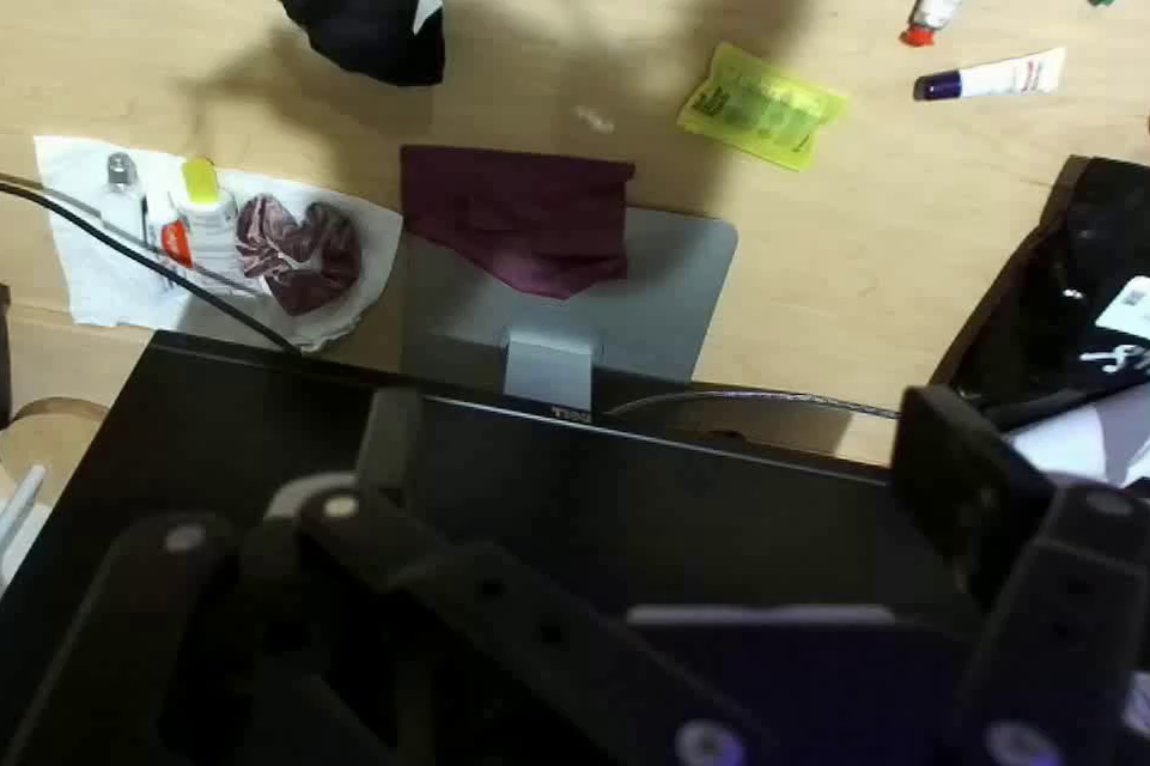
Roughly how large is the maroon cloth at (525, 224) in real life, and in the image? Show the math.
True span ≈ 16.4 cm
Edge pixels: (404, 213), (622, 233)
Span in pixels = √((622 - 404)² + (233 - 213)²) = 219 px
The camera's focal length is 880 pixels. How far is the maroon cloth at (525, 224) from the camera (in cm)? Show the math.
Depth = focal length × true span / span in pixels = 880 × 16.4 / 219 = 65.9 cm
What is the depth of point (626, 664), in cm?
7.9
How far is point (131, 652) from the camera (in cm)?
8.9
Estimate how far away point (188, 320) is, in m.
0.737
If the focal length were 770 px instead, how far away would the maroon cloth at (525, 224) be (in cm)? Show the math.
Depth = focal length × true span / span in pixels = 770 × 16.4 / 219 = 57.7 cm
